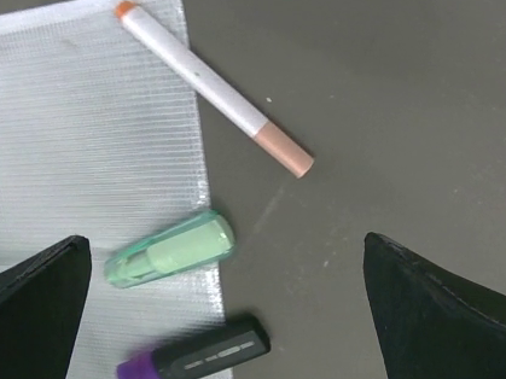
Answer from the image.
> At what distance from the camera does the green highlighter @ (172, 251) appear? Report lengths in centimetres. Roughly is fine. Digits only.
26
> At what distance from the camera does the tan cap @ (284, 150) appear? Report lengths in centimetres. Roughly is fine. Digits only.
23
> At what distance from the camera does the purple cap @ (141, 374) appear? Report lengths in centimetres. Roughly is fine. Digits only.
30
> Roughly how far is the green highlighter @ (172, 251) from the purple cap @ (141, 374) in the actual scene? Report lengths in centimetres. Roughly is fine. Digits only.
9
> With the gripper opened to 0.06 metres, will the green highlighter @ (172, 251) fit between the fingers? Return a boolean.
True
